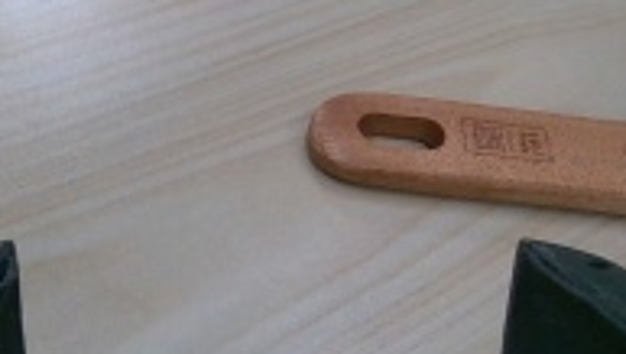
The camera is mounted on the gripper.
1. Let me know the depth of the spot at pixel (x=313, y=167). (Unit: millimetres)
About 166 millimetres.
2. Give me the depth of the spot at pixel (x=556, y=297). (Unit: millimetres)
Approximately 91 millimetres.
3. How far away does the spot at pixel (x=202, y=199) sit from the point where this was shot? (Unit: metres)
0.154 metres.
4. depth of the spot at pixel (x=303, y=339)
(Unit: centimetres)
Close to 13.9 centimetres.
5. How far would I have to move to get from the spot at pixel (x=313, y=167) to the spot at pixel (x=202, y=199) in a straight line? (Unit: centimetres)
About 2.8 centimetres apart.
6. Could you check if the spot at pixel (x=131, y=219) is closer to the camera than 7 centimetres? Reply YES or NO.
NO
